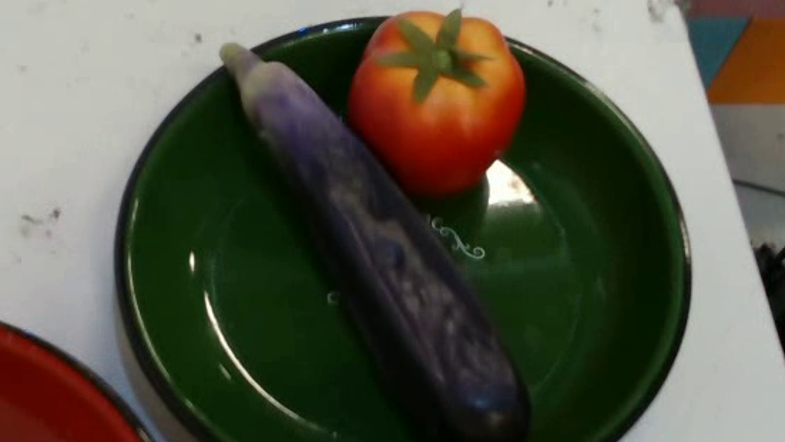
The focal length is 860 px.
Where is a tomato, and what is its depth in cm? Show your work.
Pixel: (436, 90)
Opposite edges: (357, 68), (512, 134)
Size in pixels = √((512 - 357)² + (134 - 68)²) = 168 px
True size ≈ 6.8 cm
Depth = focal length × true size / size in pixels = 860 × 6.8 / 168 = 34.8 cm
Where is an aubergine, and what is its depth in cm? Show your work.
Pixel: (430, 335)
Opposite edges: (329, 270), (427, 218)
Size in pixels = √((427 - 329)² + (270 - 218)²) = 111 px
True size ≈ 4.4 cm
Depth = focal length × true size / size in pixels = 860 × 4.4 / 111 = 34.1 cm
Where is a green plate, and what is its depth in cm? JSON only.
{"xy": [247, 345], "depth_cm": 35.2}
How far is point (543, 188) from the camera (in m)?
0.386
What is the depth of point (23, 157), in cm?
39.5
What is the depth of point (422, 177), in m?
0.354
